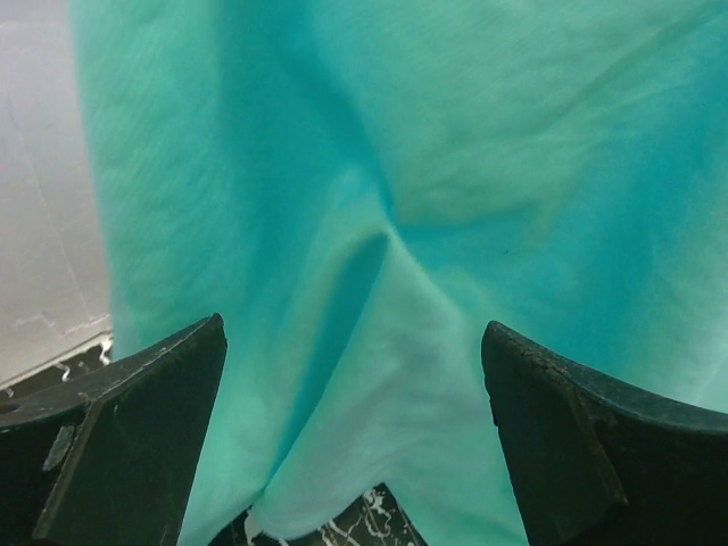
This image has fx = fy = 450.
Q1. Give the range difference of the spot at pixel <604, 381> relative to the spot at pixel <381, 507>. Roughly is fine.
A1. approx. -23 centimeters

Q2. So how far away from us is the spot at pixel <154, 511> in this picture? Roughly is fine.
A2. approx. 10 centimeters

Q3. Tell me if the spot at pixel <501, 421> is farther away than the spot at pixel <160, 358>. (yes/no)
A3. yes

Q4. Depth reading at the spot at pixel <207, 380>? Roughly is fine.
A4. approx. 14 centimeters

